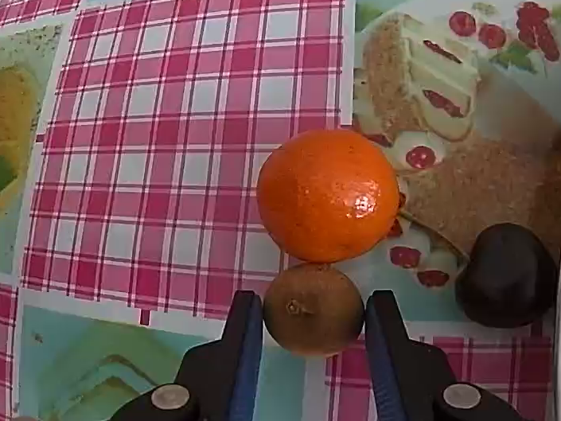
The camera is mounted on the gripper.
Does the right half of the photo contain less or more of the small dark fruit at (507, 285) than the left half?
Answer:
more
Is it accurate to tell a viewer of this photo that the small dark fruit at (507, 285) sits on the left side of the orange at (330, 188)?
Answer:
no
